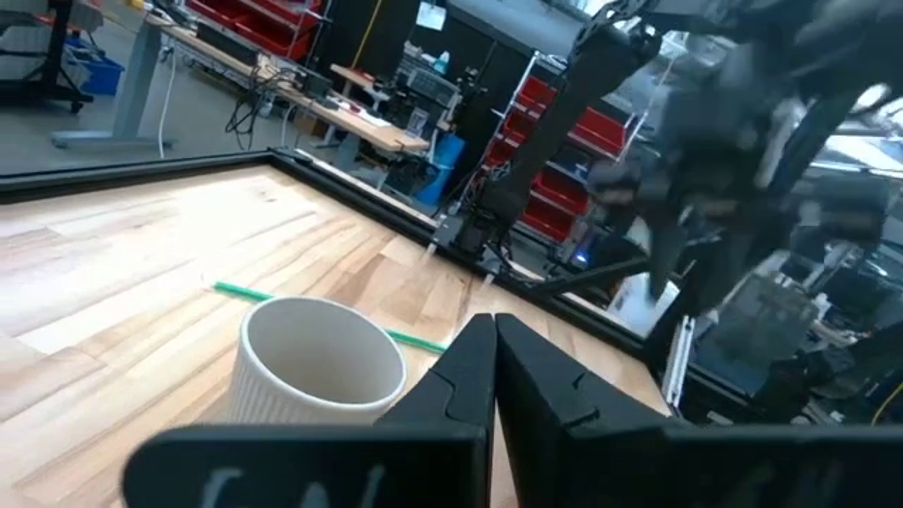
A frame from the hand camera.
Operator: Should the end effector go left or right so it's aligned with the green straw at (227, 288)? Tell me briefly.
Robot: Left, as far as I can tell.
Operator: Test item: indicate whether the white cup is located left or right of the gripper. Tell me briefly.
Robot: Left, no doubt.
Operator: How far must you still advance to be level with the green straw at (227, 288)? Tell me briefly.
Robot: 11.1 inches in the pointing direction.
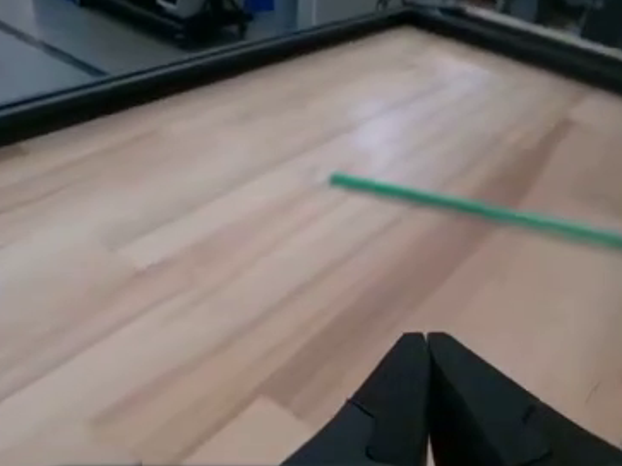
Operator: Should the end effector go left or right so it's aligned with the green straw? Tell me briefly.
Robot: Right, as far as I can tell.
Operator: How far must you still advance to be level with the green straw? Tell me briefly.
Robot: 10.0 inches in the pointing direction.
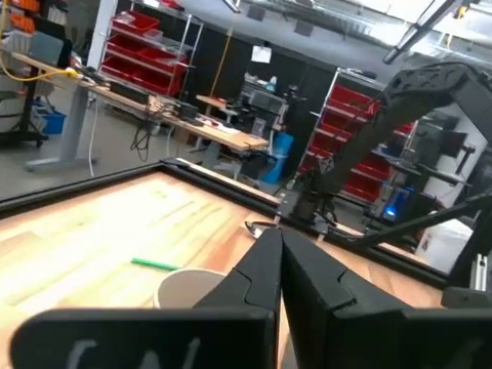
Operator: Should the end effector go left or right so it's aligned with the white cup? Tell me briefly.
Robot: Left, as far as I can tell.
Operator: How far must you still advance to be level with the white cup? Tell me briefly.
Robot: 4.7 inches in the pointing direction.
